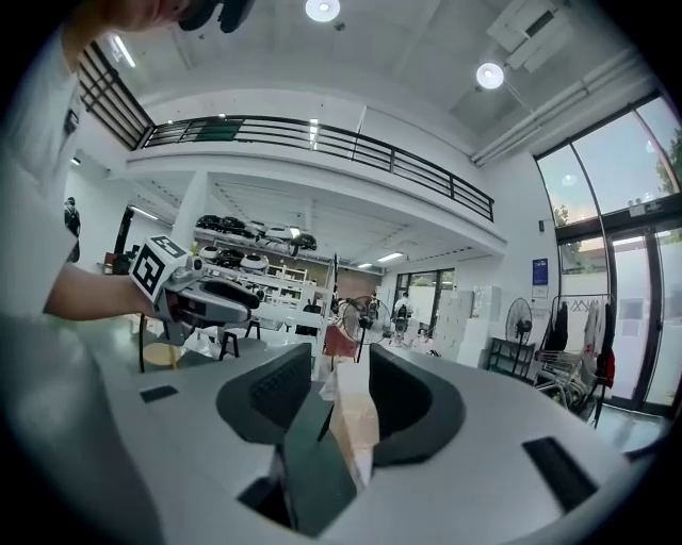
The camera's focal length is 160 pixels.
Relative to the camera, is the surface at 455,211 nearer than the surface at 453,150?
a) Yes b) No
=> a)
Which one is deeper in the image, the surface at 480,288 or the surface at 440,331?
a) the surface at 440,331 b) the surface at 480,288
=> a)
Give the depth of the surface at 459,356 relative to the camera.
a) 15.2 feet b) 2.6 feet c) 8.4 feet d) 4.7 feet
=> c)
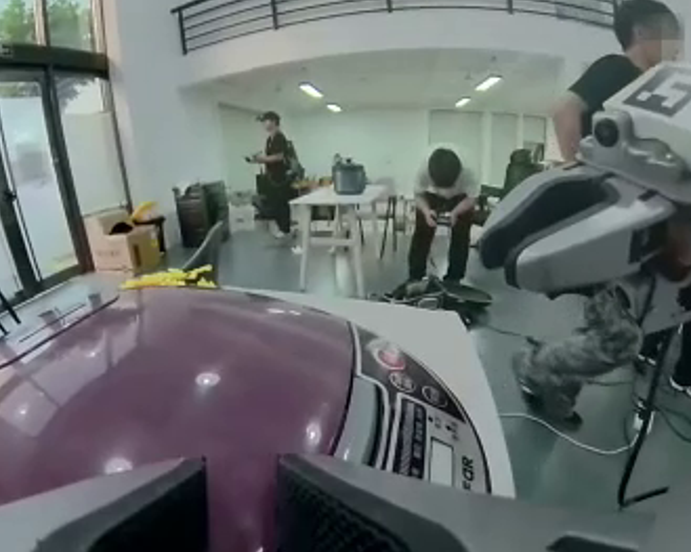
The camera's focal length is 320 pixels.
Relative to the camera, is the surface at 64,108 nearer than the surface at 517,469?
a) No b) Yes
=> a)
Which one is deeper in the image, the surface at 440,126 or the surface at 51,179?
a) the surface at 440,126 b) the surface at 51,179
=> a)
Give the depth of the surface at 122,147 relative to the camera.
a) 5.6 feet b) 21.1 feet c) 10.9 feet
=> c)
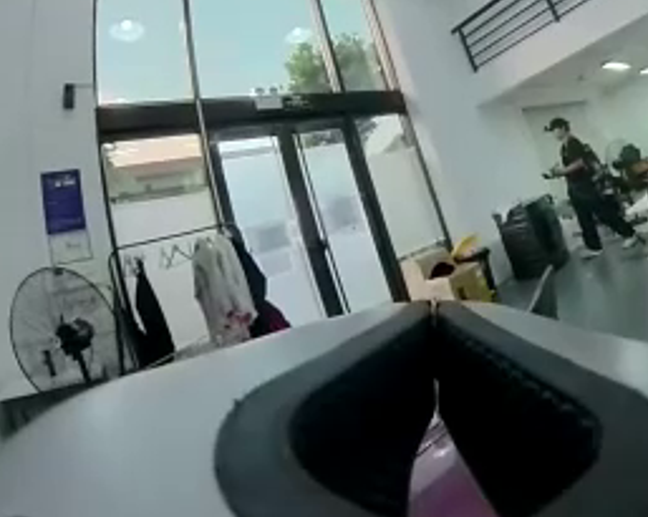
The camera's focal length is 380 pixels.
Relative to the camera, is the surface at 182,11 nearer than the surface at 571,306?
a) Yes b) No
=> b)
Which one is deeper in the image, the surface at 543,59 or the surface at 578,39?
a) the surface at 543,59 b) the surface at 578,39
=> a)
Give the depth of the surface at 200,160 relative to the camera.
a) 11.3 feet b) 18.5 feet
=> a)
